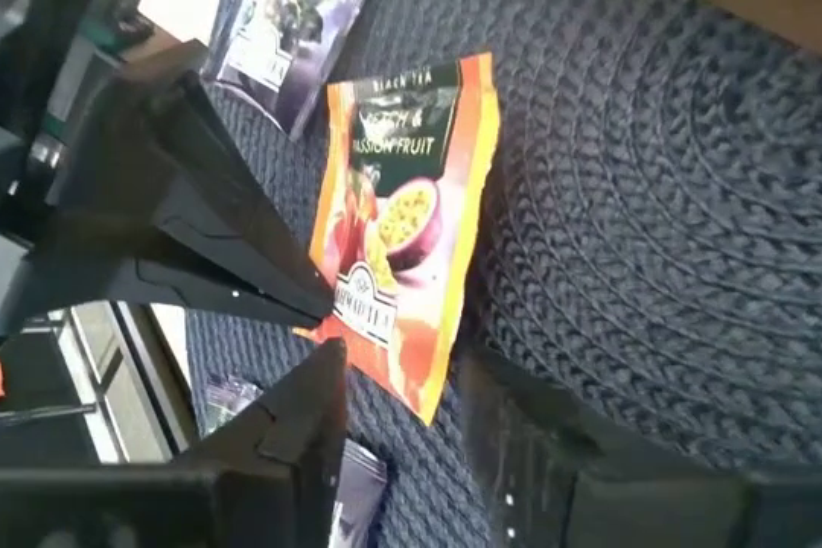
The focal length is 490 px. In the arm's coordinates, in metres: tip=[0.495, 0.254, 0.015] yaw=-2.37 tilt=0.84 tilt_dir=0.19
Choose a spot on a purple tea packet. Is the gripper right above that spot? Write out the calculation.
Purple tea packet: pixel (277, 40)
Going straight down, the gripper lands at: (420, 357)
Offset right in the picture ~ -0.060 m
Offset up in the picture ~ 0.099 m
Picture right, in the arm's axes = (cos(yaw), sin(yaw)) = (cos(-2.37), sin(-2.37)) = (-0.717, -0.697)
Picture up, in the arm's axes = (-sin(yaw), cos(yaw)) = (0.697, -0.717)
Move = offset right * picture right + offset up * picture up = -0.060 * (-0.717, -0.697) + 0.099 * (0.697, -0.717) = (0.112, -0.029) m
Target = tip + move = (0.495, 0.254) + (0.112, -0.029) = (0.607, 0.225) m
Distance to move = sqrt(0.112**2 + (-0.029)**2) = 0.116 m
Lined up (within 0.02 m)? 0.116 >= 0.02, so no
